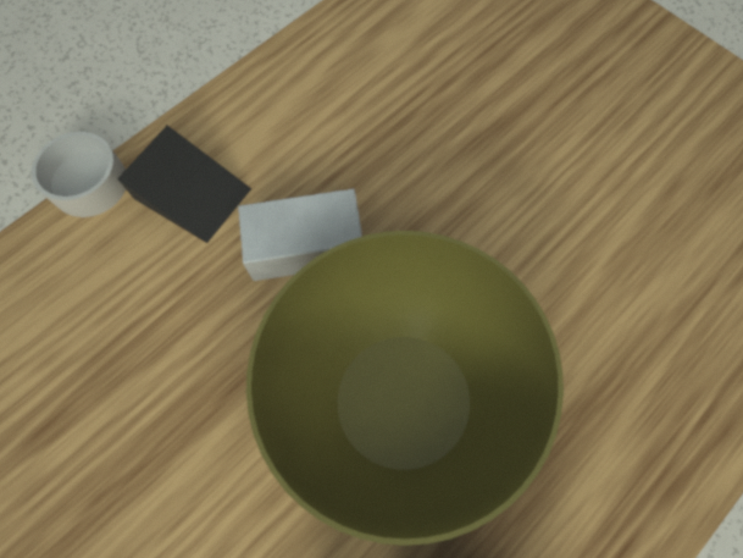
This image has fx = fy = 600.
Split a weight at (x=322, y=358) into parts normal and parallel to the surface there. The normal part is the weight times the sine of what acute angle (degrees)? 39 deg.
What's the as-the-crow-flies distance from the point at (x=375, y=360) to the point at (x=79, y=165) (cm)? 21.7 cm.
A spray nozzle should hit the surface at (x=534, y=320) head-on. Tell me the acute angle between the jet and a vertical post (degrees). 85 deg.
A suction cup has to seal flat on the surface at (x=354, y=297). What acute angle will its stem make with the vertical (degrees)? 59 deg.
